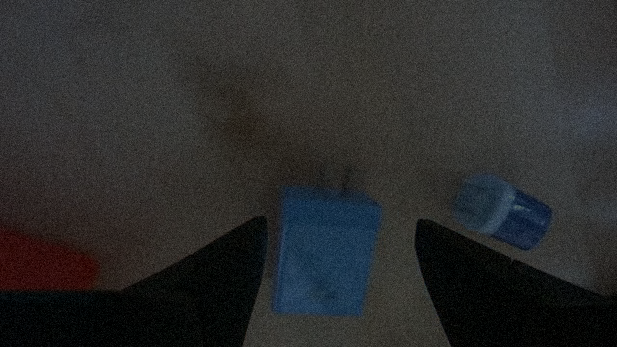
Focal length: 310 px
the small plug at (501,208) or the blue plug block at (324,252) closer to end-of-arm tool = The blue plug block.
